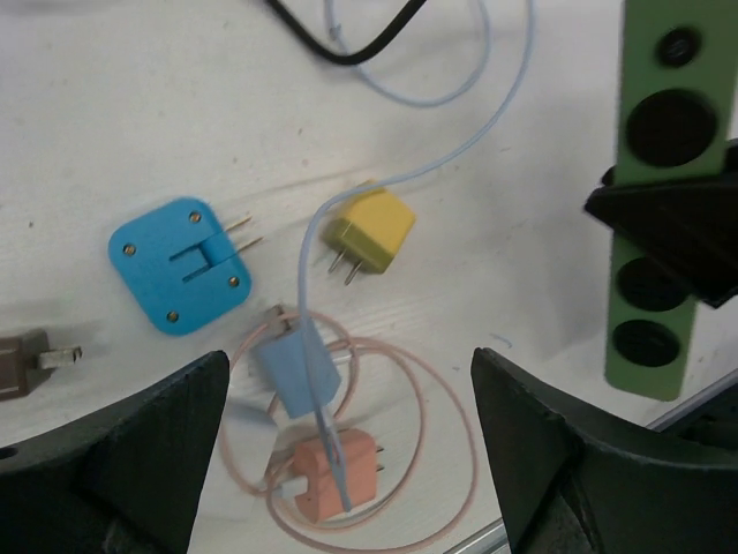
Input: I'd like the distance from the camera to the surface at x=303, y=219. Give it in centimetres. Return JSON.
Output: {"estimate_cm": 27.7}
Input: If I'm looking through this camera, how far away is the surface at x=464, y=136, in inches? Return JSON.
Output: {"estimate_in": 12.8}
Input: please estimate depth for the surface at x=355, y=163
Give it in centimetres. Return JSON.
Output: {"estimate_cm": 29.0}
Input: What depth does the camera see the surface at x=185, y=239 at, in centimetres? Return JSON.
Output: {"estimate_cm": 23.4}
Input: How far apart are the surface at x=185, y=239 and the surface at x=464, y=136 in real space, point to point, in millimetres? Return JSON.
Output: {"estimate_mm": 204}
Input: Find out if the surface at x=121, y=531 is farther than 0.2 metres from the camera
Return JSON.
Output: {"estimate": false}
